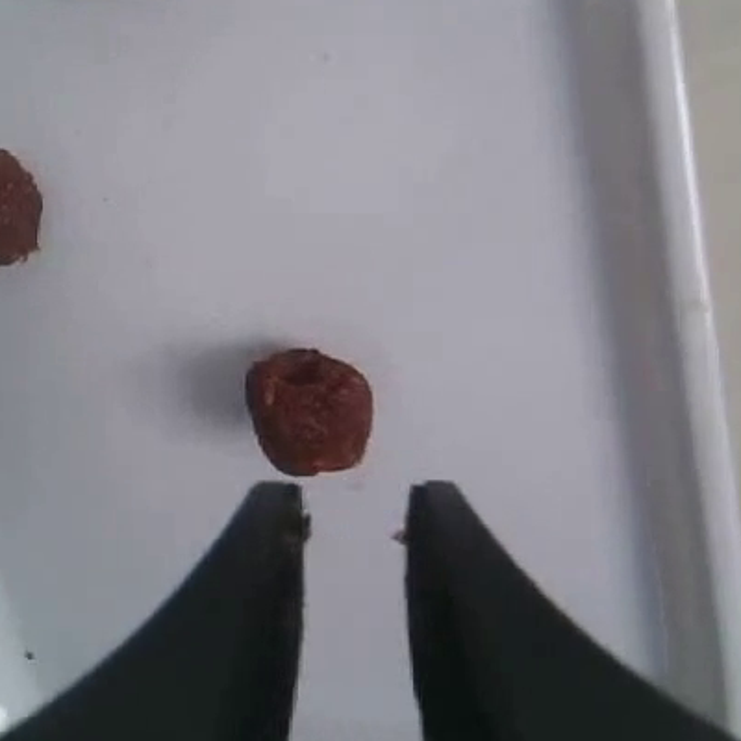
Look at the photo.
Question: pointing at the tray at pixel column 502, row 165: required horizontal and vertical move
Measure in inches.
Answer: right 1.1; up 1.4

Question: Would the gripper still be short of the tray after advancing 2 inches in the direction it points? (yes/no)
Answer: Yes

